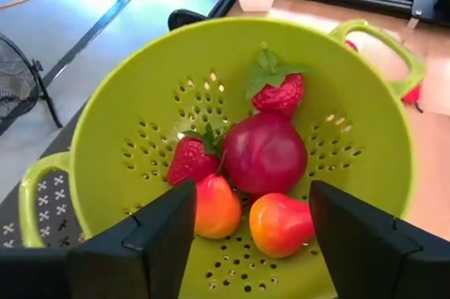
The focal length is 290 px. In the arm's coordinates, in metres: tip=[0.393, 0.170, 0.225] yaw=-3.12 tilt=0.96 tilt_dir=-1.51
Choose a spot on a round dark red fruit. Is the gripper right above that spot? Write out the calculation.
Round dark red fruit: pixel (265, 153)
Going straight down, the gripper lands at: (250, 227)
Offset right in the picture ≈ 0.009 m
Offset up in the picture ≈ 0.033 m
Picture right, in the arm's axes = (cos(yaw), sin(yaw)) = (cos(-3.12), sin(-3.12)) = (-1.000, -0.022)
Picture up, in the arm's axes = (-sin(yaw), cos(yaw)) = (0.022, -1.000)
Move = offset right × picture right + offset up × picture up = 0.009 × (-1.000, -0.022) + 0.033 × (0.022, -1.000) = (-0.008, -0.033) m
Target = tip + move = (0.393, 0.170) + (-0.008, -0.033) = (0.385, 0.137) m
Distance to move = √((-0.008)² + (-0.033)²) = 0.034 m
Lined up (within 0.02 m)? 0.034 ≥ 0.02, so no
